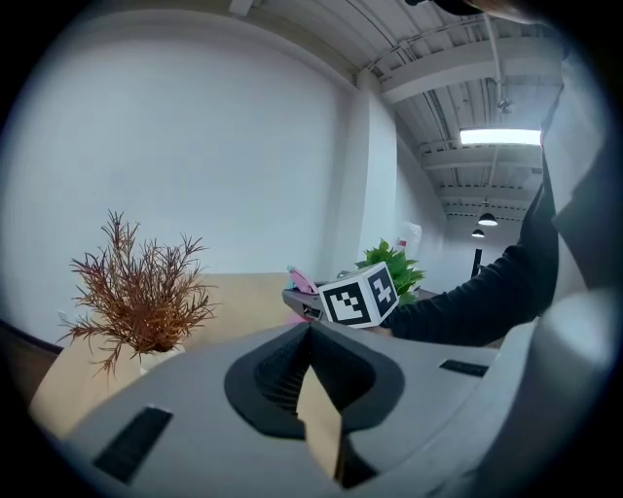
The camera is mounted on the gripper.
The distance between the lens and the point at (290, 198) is 95.4 centimetres.
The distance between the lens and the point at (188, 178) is 57.9 centimetres.
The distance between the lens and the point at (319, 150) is 102.6 centimetres.
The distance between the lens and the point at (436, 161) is 244.7 centimetres.
